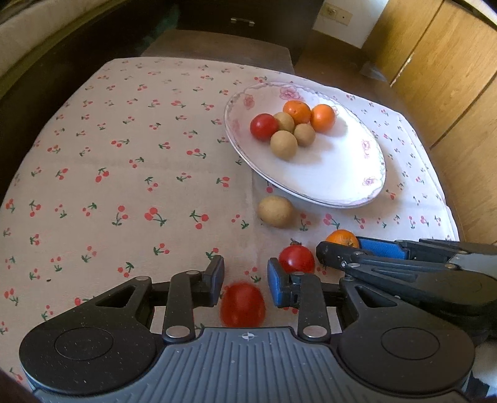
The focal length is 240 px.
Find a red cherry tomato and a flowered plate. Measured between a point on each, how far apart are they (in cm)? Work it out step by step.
Red cherry tomato: pixel (263, 125), depth ≈ 21.8 cm
Flowered plate: pixel (339, 172), depth ≈ 24.0 cm
Offset across the image ≈ 9.4 cm
Depth offset = 24.0 − 21.8 = 2.2 cm
Total distance = √(offset across the image² + depth offset²) = √(9.4² + 2.2²) = 9.7 cm
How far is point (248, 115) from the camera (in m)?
0.240
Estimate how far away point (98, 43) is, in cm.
27.8
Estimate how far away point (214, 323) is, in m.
0.151
